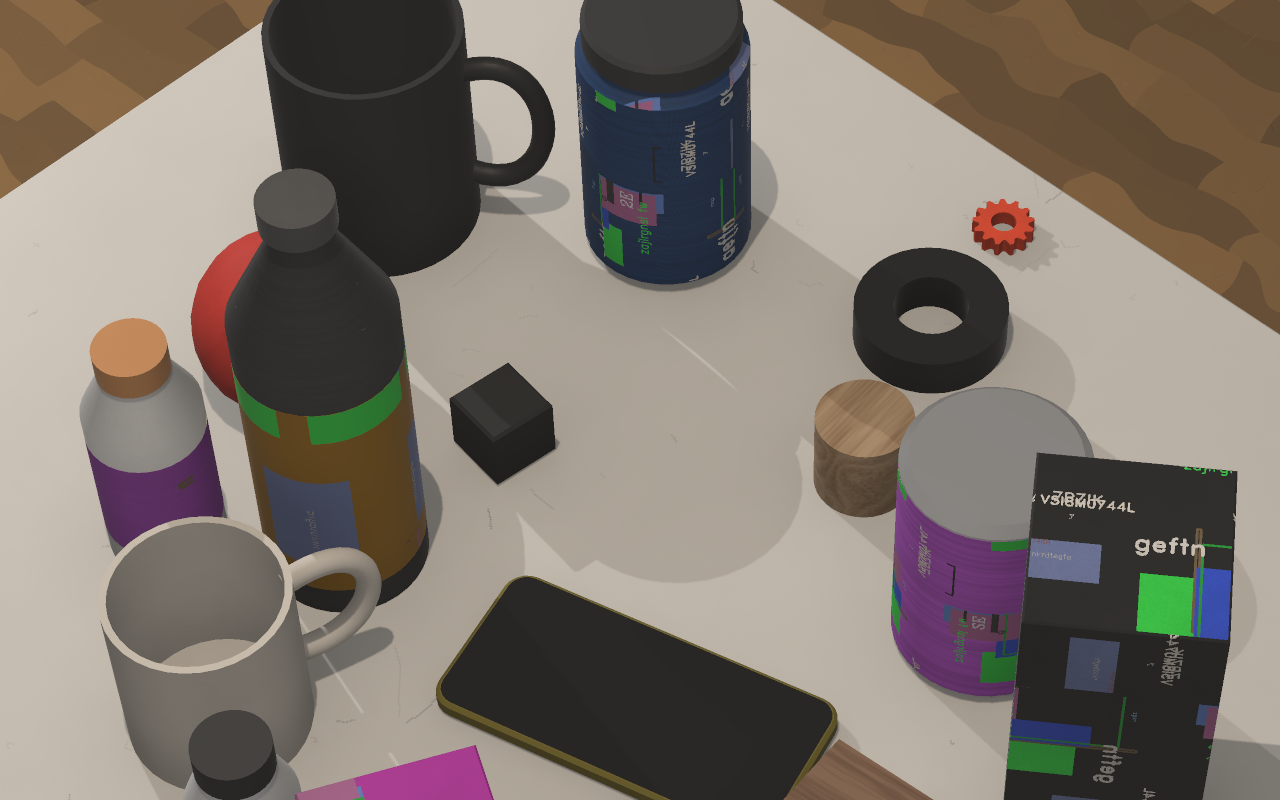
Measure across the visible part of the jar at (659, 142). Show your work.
True size ≈ 7.2 cm
Endpoints: (580, 142), (750, 142)
Apparent size = 750 - 580 = 170 px
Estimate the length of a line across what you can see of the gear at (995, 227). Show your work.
True size ≈ 2.7 cm
Endpoints: (972, 227), (1033, 227)
Apparent size = 1033 - 972 = 61 px
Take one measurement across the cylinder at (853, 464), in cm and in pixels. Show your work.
True size ≈ 5.6 cm
Endpoints: (843, 513), (872, 380)
Apparent size = sqrt((872 - 843)^2 + (513 - 380)^2) = 136 px
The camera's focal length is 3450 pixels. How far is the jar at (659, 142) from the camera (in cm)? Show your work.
Depth = focal length * true size / apparent size = 3450 * 7.2 / 170 = 146.1 cm
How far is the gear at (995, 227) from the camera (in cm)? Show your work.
Depth = focal length * true size / apparent size = 3450 * 2.7 / 61 = 152.7 cm
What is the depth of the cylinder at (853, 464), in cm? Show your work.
Depth = focal length * true size / apparent size = 3450 * 5.6 / 136 = 142.1 cm
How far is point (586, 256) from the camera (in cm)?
151.7
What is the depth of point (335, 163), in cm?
145.9
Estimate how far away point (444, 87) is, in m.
1.446
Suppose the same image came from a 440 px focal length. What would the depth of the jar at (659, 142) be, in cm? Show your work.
Depth = focal length * true size / apparent size = 440 * 7.2 / 170 = 18.6 cm
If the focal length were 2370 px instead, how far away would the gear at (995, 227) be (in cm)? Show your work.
Depth = focal length * true size / apparent size = 2370 * 2.7 / 61 = 104.9 cm
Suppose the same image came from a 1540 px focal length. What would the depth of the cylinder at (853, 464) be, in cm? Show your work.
Depth = focal length * true size / apparent size = 1540 * 5.6 / 136 = 63.4 cm
